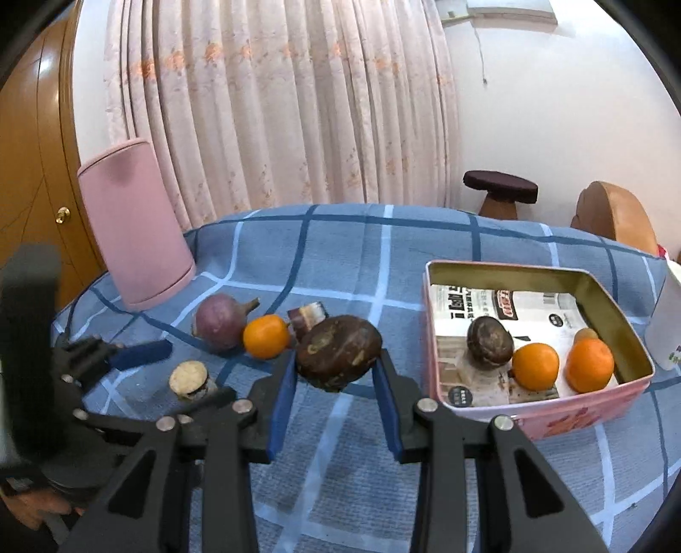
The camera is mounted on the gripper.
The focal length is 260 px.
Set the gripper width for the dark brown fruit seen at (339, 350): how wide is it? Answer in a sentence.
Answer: I'd put it at 3.7 centimeters.
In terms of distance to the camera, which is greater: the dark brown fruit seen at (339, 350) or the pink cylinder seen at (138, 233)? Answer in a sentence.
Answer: The farther one is the pink cylinder.
